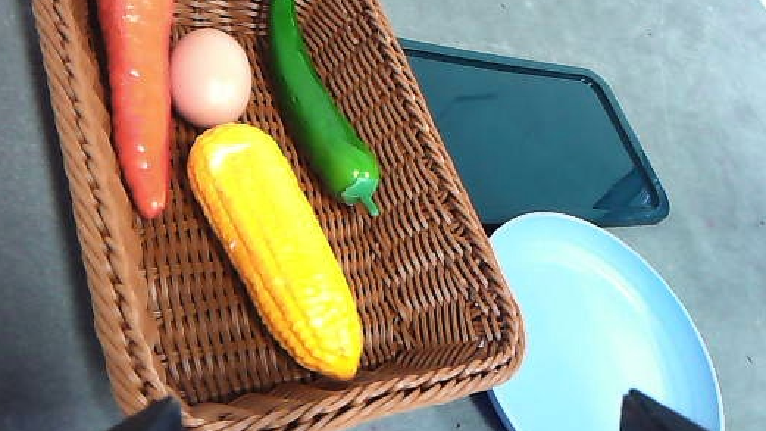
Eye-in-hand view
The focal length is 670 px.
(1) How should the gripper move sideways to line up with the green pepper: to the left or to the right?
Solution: Left.
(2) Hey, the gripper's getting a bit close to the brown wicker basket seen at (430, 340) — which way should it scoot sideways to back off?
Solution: Left.
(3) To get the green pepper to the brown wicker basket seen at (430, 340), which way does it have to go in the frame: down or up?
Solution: Down.
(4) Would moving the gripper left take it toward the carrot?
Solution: Yes.
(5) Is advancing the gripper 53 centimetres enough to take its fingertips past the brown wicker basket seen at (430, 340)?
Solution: Yes.
